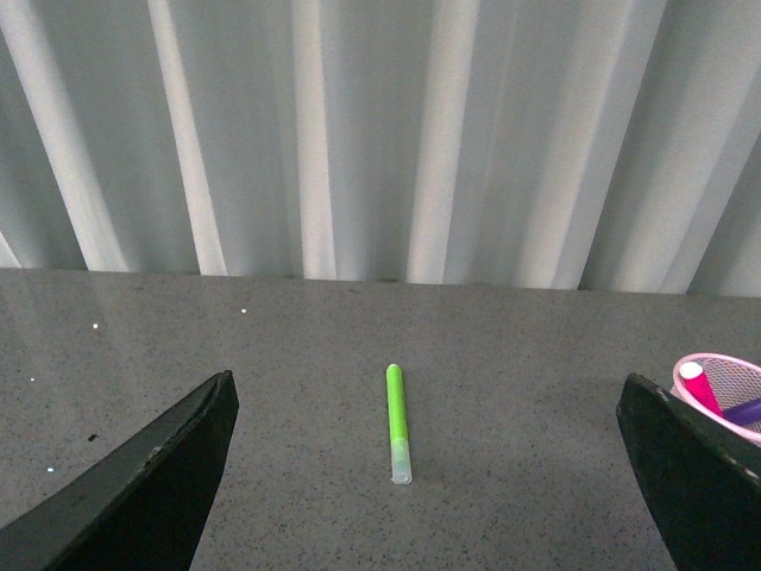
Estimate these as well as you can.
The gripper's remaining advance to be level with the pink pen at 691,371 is 8.9 in.
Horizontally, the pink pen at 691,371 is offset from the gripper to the right.
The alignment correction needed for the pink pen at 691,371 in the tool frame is 9.8 in right and 7.1 in down.
